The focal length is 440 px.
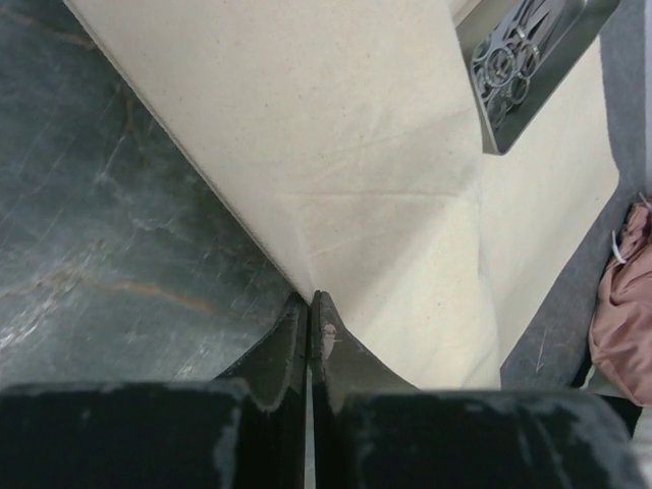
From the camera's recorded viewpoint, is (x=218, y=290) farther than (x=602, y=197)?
No

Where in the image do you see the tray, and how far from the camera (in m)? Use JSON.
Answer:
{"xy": [581, 24], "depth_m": 0.374}

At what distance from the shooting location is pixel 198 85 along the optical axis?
16.0 cm

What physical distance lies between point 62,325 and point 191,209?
0.075 meters

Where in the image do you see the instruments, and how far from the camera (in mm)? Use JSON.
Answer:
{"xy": [502, 66], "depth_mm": 328}

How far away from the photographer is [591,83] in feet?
1.442

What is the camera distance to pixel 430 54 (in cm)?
21.3

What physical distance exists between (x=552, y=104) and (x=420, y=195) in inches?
10.15

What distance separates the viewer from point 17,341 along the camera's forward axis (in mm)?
177

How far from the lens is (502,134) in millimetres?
329

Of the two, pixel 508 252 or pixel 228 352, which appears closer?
pixel 228 352

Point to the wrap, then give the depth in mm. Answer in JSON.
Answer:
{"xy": [335, 133], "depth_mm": 193}

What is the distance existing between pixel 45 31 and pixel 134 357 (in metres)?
0.143

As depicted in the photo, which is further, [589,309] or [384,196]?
[589,309]

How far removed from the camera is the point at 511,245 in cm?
42.6

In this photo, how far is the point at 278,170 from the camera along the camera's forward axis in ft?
0.603

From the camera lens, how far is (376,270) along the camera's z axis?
217 millimetres

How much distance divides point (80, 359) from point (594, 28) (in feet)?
1.441

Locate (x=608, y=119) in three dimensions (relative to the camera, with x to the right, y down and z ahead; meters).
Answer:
(0.320, -0.141, 0.502)

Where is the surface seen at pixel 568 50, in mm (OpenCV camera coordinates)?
(198, -158, 360)
